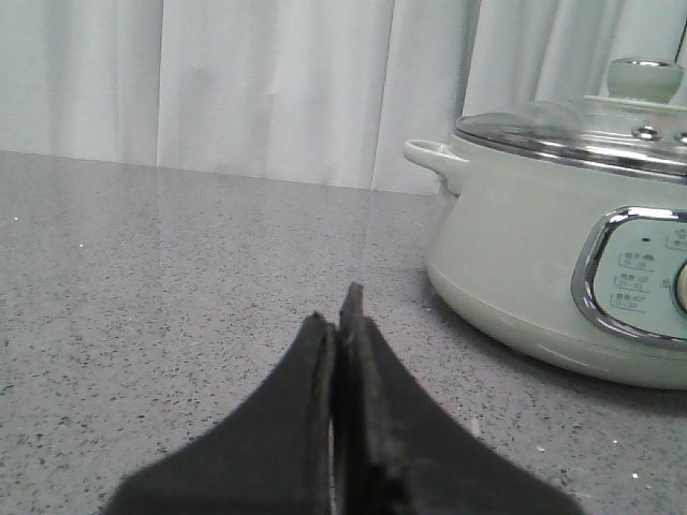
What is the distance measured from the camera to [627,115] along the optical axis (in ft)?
1.098

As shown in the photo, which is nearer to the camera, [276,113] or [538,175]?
[538,175]

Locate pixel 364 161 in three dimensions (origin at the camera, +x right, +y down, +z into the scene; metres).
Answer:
(0.029, -0.107, 0.778)

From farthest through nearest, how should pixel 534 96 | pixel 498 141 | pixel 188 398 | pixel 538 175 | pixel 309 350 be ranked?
1. pixel 534 96
2. pixel 498 141
3. pixel 538 175
4. pixel 188 398
5. pixel 309 350

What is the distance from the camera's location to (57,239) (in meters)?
0.460

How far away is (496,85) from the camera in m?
0.740

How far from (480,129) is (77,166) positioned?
0.591 m

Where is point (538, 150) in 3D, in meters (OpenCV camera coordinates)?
(0.110, -0.047, 0.301)

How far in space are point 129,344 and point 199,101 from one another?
501 mm

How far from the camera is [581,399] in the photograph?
1.004 ft

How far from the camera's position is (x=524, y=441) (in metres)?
0.264

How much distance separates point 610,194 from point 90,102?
69.1 centimetres

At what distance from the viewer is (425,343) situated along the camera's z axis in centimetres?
34.8

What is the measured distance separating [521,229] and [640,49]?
573 millimetres

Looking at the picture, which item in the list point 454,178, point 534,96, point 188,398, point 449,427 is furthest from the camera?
point 534,96

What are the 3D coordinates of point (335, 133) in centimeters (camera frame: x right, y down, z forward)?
(-1.3, -14.6, 76.5)

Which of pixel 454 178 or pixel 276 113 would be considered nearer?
pixel 454 178

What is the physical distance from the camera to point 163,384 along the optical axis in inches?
10.90

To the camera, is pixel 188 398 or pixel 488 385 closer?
pixel 188 398

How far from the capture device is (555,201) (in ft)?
0.966

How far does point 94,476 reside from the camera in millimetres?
214

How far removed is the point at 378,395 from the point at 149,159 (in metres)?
0.753

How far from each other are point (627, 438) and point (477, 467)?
0.262 m
